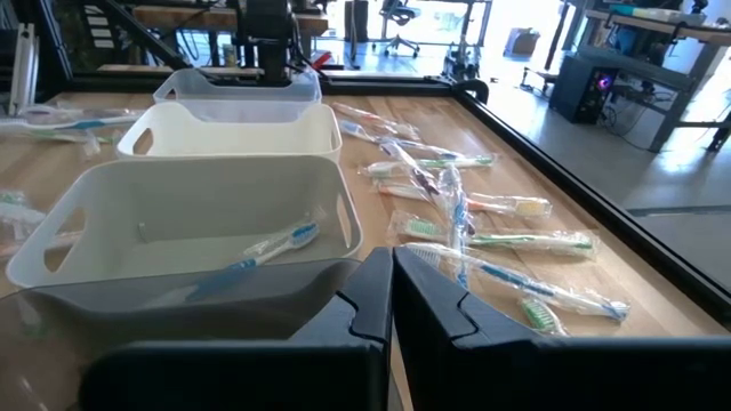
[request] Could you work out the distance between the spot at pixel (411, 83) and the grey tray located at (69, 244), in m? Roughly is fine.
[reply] Straight line: 0.66 m.
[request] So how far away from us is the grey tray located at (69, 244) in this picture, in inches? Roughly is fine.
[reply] Roughly 11 in from the viewpoint.
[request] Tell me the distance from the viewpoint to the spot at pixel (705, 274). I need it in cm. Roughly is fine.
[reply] Close to 33 cm.
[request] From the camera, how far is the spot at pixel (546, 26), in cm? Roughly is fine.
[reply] 382 cm from the camera.
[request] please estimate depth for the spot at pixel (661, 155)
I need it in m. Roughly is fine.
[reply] Looks like 2.85 m.
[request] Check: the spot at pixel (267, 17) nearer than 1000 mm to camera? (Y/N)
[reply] Y.
